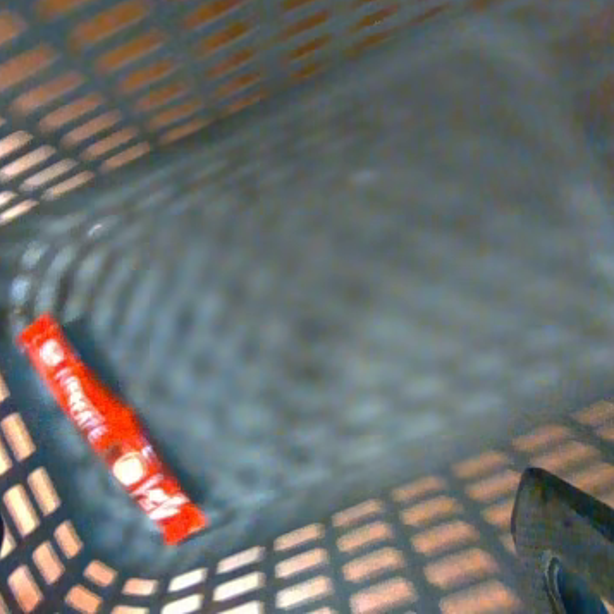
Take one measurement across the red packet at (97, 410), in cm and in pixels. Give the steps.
Actual span ≈ 15.8 cm
Opposite edges: (31, 324), (191, 532)
Span in pixels = √((191 - 31)² + (532 - 324)²) = 262 px
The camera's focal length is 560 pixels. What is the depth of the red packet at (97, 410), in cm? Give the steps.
Depth = focal length · actual span / span in pixels = 560 · 15.8 / 262 = 33.8 cm
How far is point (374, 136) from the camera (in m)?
0.320
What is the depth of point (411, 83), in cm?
31.4
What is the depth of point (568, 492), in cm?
8.2
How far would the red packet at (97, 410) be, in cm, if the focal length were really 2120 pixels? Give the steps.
Depth = focal length · actual span / span in pixels = 2120 · 15.8 / 262 = 127.8 cm
